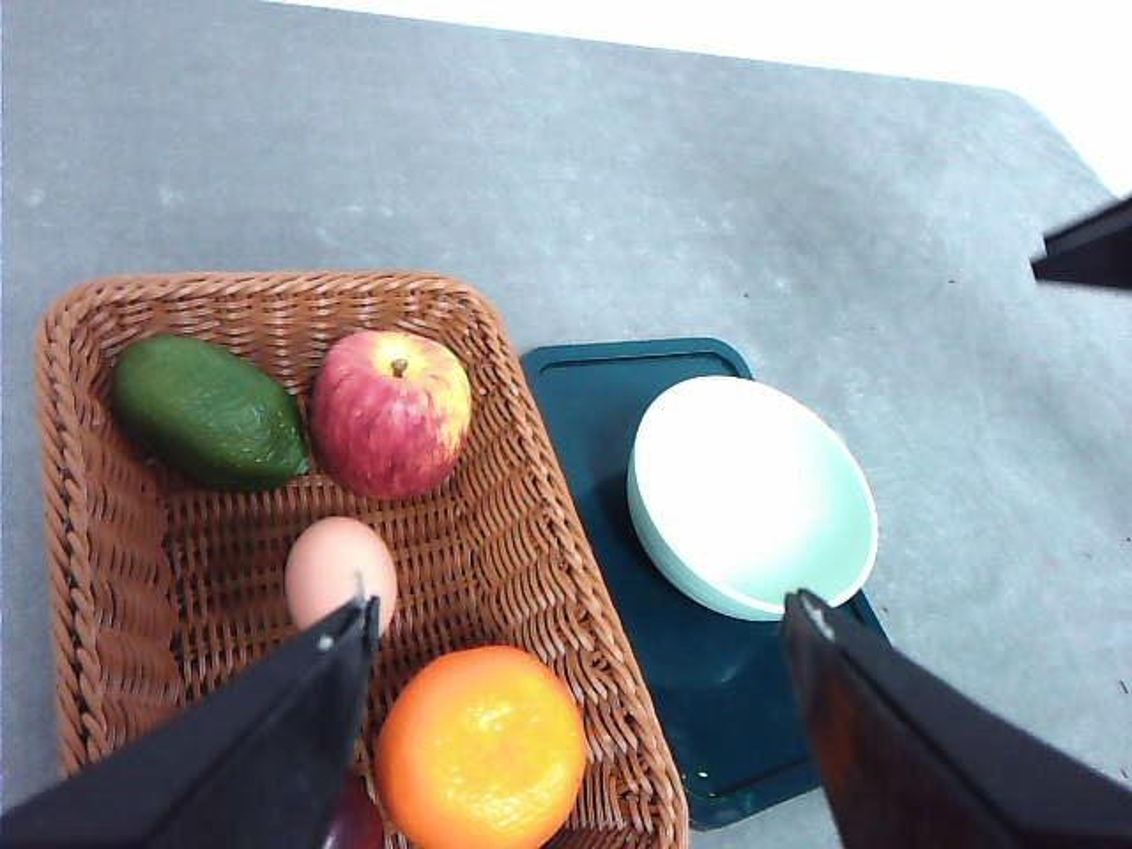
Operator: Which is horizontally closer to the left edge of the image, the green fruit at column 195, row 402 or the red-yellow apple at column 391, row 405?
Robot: The green fruit
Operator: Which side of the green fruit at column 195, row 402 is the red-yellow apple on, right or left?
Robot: Right
